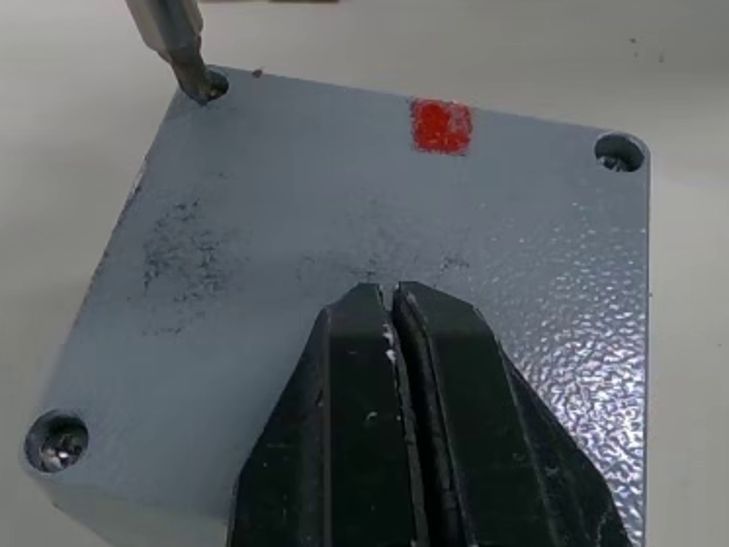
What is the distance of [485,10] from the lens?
0.219 meters

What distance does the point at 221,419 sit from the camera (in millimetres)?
94

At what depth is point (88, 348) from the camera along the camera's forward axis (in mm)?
98

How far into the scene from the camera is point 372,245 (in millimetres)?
108

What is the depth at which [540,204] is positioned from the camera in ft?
0.369

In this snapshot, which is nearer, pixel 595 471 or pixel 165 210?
pixel 595 471

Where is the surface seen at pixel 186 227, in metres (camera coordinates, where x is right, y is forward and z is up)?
(-0.025, 0.109, 0.007)

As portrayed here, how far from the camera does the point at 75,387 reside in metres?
0.095

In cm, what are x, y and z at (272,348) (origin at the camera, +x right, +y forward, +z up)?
(-1.2, 10.0, -1.0)

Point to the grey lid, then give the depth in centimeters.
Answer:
(276,252), 10.8 centimeters

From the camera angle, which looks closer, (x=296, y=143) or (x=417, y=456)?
(x=417, y=456)

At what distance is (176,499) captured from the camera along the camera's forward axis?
0.088m

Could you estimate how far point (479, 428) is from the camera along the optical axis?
6.8 cm

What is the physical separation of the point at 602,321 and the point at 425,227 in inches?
1.05

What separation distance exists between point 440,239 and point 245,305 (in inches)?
1.12

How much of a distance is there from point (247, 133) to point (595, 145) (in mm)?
53

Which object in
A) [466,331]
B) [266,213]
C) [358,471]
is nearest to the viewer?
[358,471]

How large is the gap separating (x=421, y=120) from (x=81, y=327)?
59 mm
